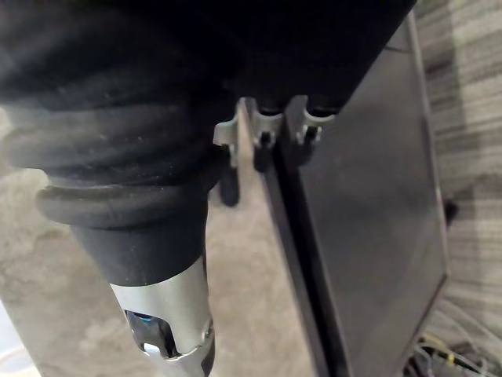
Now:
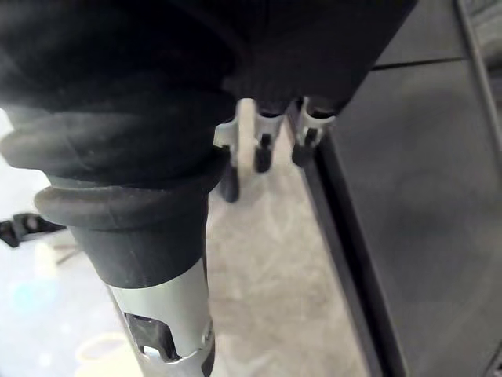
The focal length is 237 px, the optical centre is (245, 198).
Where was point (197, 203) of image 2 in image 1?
on the gripper
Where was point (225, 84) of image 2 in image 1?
on the gripper
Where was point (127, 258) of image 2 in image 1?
on the gripper
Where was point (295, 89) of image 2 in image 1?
on the gripper
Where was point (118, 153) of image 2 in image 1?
on the gripper
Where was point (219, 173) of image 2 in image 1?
on the gripper
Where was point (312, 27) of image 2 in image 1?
on the gripper
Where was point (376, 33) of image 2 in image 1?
on the gripper
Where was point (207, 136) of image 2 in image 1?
on the gripper
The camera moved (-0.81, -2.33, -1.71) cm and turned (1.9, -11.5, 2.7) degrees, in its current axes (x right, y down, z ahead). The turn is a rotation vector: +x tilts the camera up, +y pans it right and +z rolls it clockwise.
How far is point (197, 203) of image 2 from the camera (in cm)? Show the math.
Same point in image 1: it moves with the camera, so can't triangulate
Depth ≈ 6.7 cm
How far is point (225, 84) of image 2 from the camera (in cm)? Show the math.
Same point in image 1: it moves with the camera, so can't triangulate
Depth ≈ 6.2 cm
